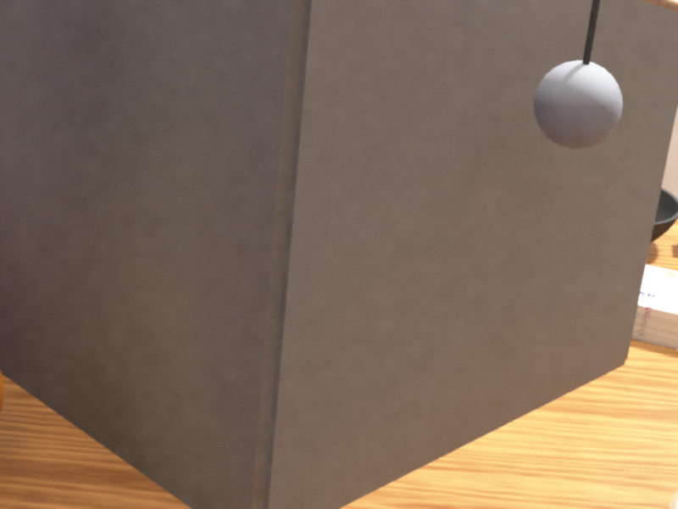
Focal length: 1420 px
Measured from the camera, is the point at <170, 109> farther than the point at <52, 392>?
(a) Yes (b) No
(b)
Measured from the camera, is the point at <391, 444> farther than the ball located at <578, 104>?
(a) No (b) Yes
(b)
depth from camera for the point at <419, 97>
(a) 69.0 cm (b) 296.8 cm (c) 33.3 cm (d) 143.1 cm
(a)
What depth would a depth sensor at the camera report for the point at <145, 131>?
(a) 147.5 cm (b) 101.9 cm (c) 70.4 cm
(c)
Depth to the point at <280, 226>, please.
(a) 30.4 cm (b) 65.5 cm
(b)
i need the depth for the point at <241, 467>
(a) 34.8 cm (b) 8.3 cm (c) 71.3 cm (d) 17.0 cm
(c)
